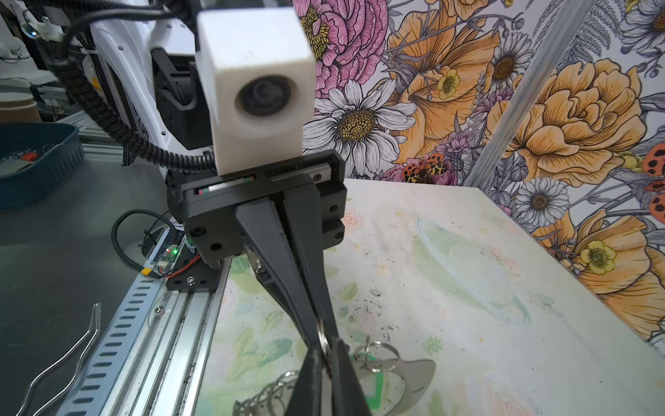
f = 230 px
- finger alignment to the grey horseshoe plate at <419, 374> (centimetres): right: 12.1, down: 22.1
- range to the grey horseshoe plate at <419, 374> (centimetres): 30.6
